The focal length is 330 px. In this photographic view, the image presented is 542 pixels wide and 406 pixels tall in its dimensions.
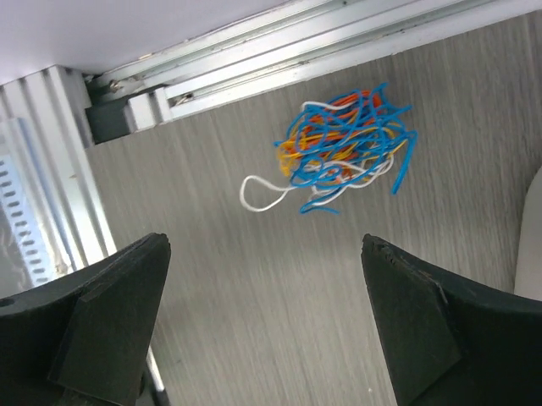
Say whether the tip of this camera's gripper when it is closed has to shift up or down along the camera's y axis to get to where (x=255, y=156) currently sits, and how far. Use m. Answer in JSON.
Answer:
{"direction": "up", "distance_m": 0.059}

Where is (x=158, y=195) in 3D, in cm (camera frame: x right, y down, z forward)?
(-10.5, -0.8, 30.8)

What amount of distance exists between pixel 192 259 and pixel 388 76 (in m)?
0.227

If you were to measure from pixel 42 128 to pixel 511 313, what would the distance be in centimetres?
38.9

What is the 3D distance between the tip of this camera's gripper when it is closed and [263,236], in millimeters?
140

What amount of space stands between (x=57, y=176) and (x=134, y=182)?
89 mm

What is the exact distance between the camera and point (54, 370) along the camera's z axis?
0.233ft

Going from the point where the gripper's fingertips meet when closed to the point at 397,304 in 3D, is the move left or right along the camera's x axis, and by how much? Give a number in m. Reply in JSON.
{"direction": "right", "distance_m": 0.045}

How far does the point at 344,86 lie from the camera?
24.7 centimetres

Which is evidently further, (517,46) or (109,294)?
(517,46)

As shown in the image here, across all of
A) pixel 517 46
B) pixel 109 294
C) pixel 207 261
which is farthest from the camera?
pixel 207 261

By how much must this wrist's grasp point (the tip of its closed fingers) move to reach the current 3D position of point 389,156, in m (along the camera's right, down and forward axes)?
(0.086, -0.052, 0.084)

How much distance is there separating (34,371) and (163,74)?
292 millimetres

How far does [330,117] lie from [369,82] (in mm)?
56

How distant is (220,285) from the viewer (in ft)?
1.020

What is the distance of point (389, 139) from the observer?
0.219 m

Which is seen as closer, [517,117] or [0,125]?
[517,117]

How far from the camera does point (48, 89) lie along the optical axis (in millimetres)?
313

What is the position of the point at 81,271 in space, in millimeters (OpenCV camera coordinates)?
(-59, 21, 103)

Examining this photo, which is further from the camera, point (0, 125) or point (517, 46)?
point (0, 125)

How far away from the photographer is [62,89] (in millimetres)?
309

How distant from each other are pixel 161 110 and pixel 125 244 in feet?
0.449

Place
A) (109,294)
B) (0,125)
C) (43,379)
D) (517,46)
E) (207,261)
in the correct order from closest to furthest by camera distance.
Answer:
(43,379) < (109,294) < (517,46) < (207,261) < (0,125)

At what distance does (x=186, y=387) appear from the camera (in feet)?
1.143

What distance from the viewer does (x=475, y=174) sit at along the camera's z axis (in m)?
0.236

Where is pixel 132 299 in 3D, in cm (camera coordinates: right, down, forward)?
(-4.7, 3.2, 11.1)

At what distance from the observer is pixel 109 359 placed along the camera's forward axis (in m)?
0.095
